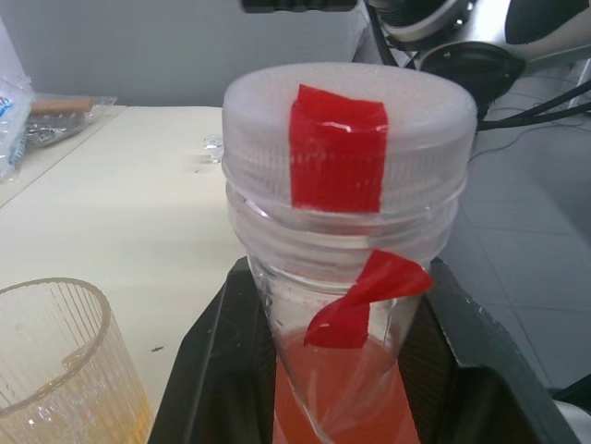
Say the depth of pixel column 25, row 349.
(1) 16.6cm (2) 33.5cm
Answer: 1
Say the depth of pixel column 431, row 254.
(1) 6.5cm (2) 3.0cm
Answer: 1
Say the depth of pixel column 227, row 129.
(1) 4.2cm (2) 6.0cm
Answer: 2
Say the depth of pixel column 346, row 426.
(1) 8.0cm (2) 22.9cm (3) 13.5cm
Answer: 1
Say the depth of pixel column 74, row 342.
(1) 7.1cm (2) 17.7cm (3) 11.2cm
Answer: 2
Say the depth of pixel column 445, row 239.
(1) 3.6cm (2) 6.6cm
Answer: 2
